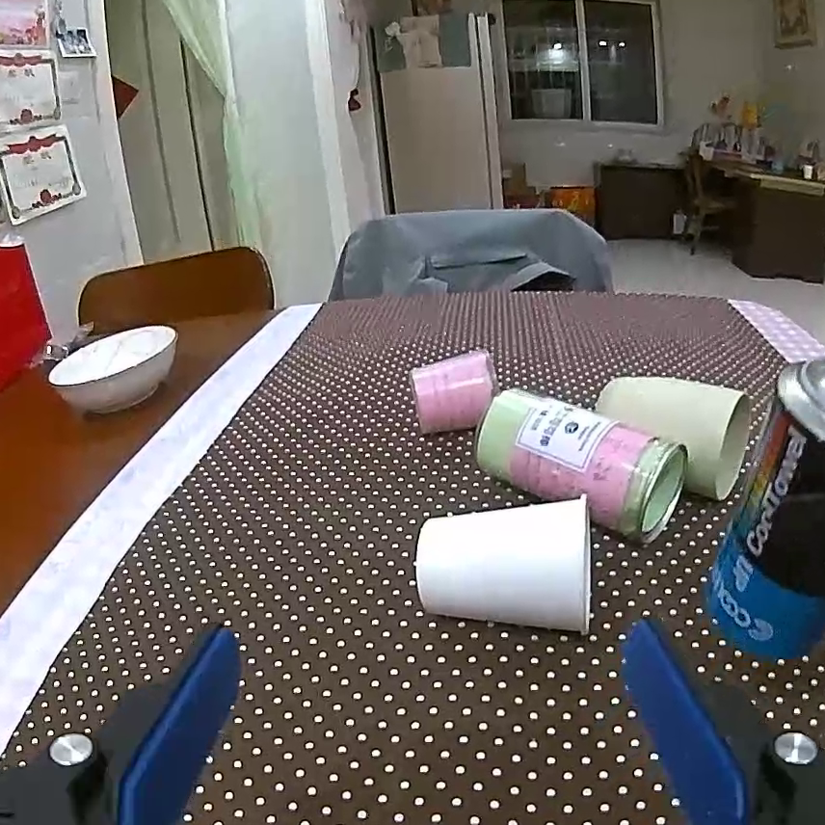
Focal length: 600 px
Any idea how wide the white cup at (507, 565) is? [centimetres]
That'd be about 5.8 cm.
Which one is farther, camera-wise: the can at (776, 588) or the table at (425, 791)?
The table is further away.
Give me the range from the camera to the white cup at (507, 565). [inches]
Close to 11.2 in.
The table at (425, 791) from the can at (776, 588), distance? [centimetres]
~16.8 cm
